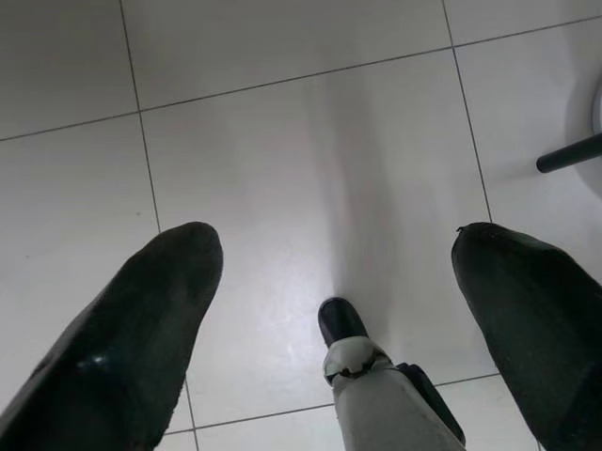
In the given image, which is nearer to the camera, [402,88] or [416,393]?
[416,393]

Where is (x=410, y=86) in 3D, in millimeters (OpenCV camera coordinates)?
(185, -244, 677)

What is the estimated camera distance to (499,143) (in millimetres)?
669

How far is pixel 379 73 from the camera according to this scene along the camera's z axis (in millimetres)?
680

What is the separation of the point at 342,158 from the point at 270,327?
0.32 meters

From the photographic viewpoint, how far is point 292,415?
0.63 metres

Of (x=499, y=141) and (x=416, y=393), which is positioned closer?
(x=416, y=393)

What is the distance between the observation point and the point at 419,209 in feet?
2.15

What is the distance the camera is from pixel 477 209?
65.4 cm

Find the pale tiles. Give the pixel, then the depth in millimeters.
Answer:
(281, 112), 675 millimeters

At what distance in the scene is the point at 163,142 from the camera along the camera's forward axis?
678 mm

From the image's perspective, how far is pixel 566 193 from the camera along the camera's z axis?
0.66m

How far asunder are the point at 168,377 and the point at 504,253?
2.77 inches

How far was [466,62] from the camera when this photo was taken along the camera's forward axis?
68.4 centimetres

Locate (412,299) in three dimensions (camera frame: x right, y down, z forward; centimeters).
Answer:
(17.9, 12.6, 64.3)

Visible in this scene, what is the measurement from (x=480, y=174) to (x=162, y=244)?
0.67 metres

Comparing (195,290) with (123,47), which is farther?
(123,47)

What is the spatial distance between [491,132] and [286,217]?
390mm
